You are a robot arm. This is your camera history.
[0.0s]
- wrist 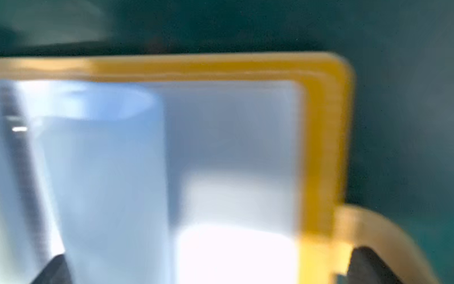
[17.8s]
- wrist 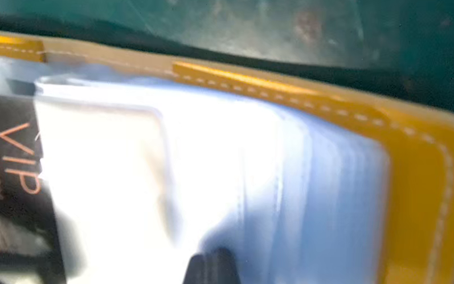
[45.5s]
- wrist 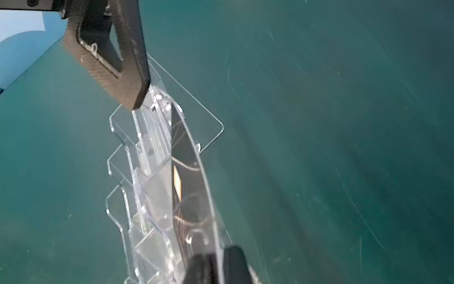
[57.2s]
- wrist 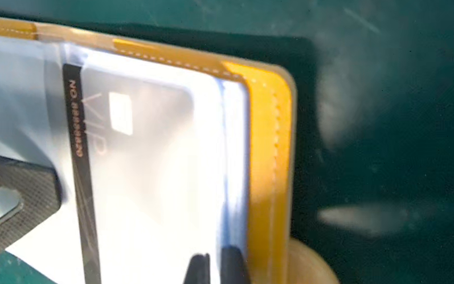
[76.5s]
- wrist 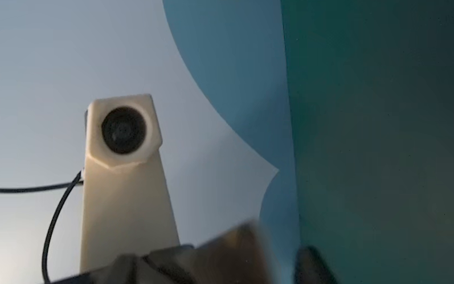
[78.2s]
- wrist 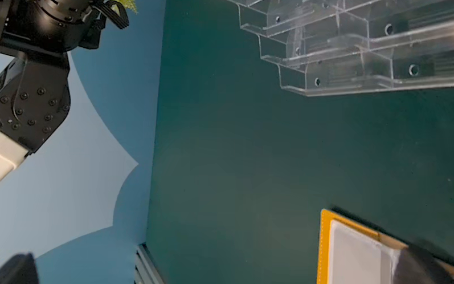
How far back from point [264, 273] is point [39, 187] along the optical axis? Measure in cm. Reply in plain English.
That's about 31.7 centimeters.
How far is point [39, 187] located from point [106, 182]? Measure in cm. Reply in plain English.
Close to 12.9 centimeters.
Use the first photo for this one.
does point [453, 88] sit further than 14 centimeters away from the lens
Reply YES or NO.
NO
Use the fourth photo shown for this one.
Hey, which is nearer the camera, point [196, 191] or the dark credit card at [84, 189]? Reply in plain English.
That would be point [196, 191].
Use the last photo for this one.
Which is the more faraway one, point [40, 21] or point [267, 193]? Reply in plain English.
That's point [267, 193].
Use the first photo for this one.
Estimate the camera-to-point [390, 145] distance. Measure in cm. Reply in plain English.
It's 10.4 centimeters away.
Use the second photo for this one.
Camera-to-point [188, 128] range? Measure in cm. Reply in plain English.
About 8.5 centimeters.
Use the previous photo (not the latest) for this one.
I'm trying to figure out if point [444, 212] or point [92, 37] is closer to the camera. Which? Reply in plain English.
It's point [444, 212].
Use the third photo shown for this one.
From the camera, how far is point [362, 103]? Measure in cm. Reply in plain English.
Roughly 23.8 centimeters.
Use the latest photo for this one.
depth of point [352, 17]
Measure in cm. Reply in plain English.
The depth is 27.6 centimeters.
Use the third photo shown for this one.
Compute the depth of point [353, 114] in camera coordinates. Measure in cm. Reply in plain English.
It's 23.8 centimeters away.
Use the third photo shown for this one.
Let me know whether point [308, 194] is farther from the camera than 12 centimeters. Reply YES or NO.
YES
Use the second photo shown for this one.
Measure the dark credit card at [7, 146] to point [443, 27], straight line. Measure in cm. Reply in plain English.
The distance is about 11.2 centimeters.
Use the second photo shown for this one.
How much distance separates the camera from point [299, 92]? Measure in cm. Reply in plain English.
About 7.4 centimeters from the camera.
